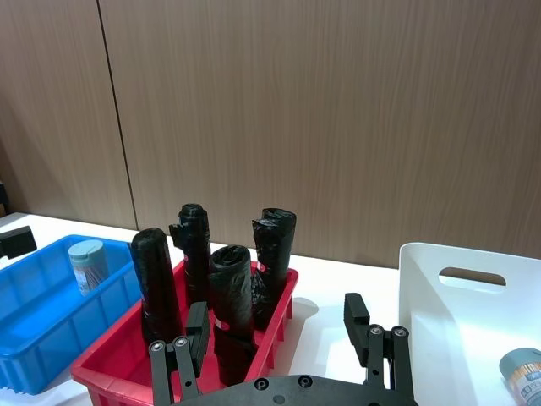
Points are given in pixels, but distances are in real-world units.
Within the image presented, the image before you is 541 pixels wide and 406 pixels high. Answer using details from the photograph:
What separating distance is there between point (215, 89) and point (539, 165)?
0.523 m

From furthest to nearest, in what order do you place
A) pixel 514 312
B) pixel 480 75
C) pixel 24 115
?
pixel 24 115 > pixel 480 75 > pixel 514 312

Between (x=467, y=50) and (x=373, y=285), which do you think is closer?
(x=467, y=50)

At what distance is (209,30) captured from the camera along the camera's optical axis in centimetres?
55.9

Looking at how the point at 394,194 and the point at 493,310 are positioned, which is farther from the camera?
the point at 394,194

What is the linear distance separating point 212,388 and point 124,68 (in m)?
0.574

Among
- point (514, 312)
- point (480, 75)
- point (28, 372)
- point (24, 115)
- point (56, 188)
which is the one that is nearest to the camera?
point (28, 372)

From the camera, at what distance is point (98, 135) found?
2.316 ft

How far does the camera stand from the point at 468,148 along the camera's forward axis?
1.645 feet

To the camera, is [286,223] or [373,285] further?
[373,285]

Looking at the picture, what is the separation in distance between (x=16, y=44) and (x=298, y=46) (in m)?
0.597

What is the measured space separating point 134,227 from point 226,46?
1.481 feet

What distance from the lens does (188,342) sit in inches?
5.33

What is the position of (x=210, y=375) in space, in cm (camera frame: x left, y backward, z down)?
(6.9, -39.4, 20.4)

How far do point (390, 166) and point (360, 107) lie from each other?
0.108 meters

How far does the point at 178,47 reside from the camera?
0.586 m

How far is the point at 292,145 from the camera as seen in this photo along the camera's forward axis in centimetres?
58.5

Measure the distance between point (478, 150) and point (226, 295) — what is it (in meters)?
0.433

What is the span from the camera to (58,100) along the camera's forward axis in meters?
0.703

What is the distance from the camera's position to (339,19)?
493 mm

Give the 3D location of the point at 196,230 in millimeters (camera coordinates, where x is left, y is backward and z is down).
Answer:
(98, -452, 37)

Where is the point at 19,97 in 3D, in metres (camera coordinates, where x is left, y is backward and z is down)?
(0.556, -0.733, -0.235)

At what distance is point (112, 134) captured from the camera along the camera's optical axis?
694 mm
